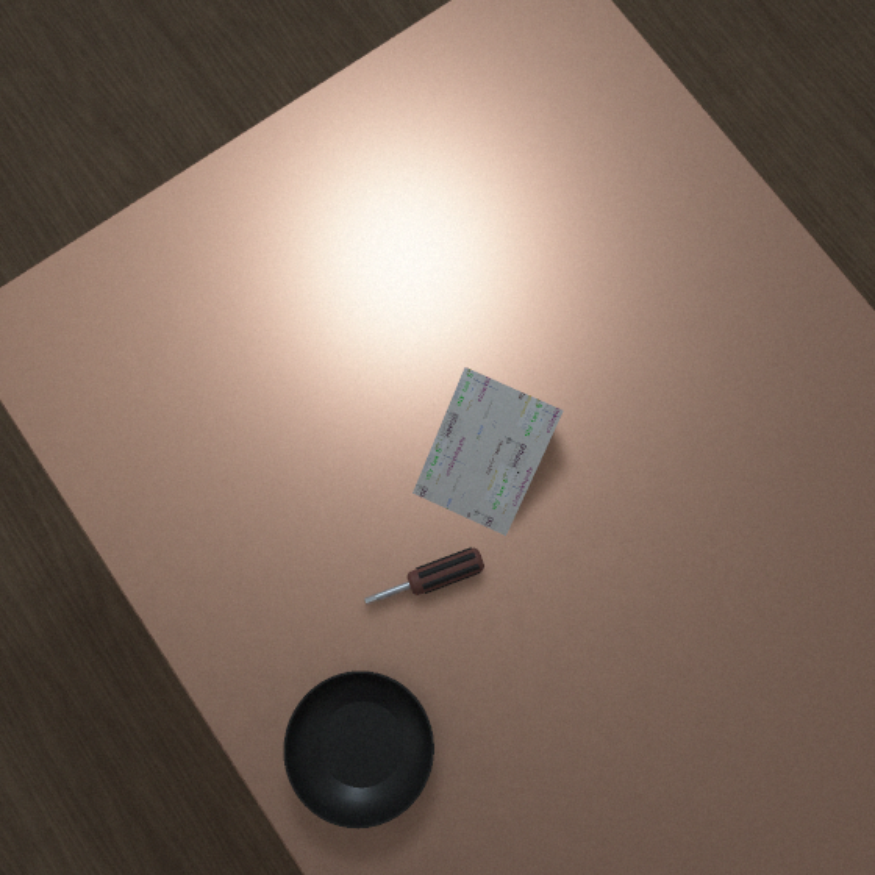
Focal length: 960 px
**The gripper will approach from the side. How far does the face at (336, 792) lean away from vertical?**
60 deg

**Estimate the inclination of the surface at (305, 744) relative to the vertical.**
55 deg

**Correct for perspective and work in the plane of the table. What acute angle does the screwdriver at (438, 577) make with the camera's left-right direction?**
21 deg

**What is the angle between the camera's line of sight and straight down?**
12 deg

